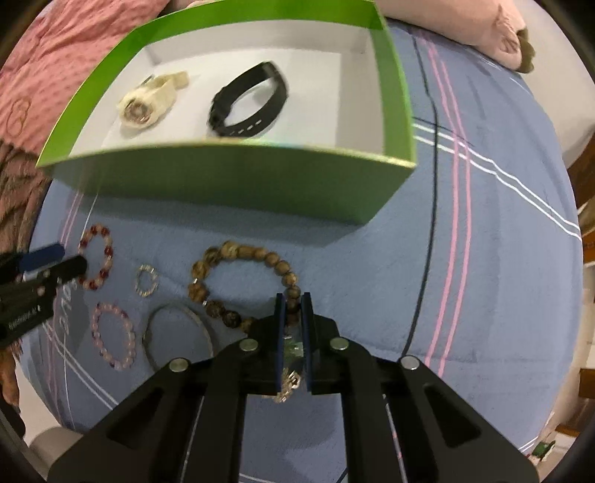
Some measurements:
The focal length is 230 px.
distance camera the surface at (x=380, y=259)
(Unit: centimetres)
Depth: 13.7 centimetres.
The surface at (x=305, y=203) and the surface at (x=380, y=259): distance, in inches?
Estimated: 2.3 inches.
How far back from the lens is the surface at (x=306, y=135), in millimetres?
155 millimetres or so.
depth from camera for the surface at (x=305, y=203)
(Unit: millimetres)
Approximately 123 millimetres.
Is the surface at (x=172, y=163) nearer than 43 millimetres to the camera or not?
No.
